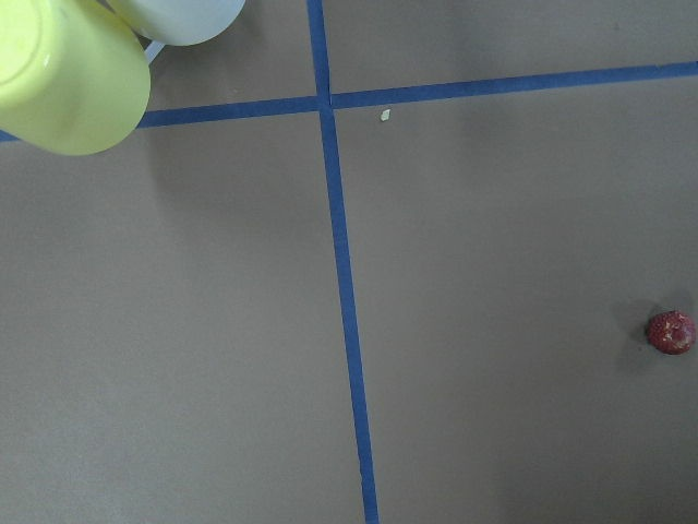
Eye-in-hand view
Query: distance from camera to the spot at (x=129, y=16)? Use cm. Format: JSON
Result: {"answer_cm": 22.9}
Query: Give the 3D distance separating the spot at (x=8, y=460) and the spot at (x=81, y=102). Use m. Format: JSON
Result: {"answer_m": 0.275}
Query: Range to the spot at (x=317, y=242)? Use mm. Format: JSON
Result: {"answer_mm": 348}
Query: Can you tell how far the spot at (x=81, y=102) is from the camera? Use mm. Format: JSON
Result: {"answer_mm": 205}
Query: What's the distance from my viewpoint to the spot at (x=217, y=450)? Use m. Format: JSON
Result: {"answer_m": 0.358}
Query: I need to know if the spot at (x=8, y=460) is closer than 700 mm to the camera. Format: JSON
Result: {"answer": true}
